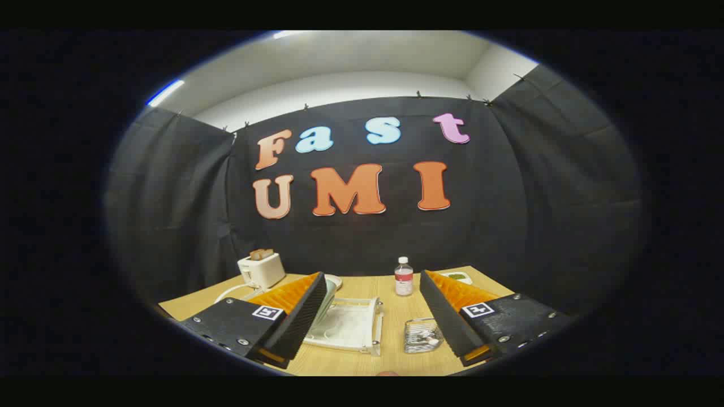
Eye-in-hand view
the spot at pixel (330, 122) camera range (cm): 87.2
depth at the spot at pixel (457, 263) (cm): 78.6
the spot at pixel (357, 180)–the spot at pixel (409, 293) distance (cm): 59.3
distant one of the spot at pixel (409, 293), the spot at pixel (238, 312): spot at pixel (409, 293)
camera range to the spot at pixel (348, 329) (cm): 38.1
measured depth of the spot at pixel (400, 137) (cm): 82.3
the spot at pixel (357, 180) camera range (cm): 84.7
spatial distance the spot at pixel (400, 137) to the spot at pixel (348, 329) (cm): 90.3
